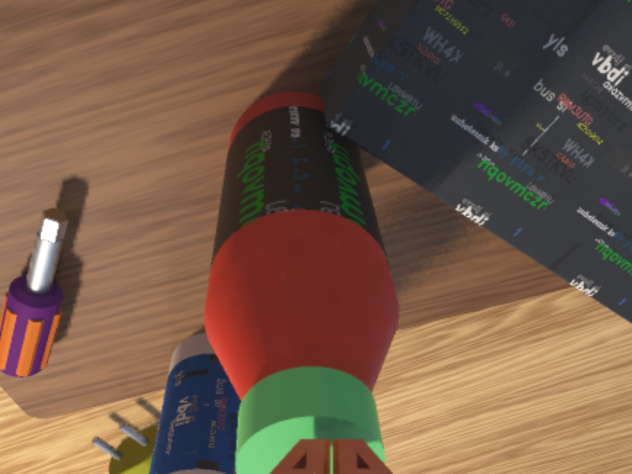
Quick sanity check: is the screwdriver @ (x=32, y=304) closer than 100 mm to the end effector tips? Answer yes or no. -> No.
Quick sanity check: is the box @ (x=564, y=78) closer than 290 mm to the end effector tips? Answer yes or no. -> Yes.
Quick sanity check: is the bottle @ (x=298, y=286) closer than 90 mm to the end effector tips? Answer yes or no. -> Yes.
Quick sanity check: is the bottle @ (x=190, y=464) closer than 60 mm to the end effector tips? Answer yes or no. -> No.
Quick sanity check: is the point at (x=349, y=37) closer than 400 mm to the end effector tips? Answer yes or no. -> Yes.
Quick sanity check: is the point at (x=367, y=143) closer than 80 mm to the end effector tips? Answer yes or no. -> No.
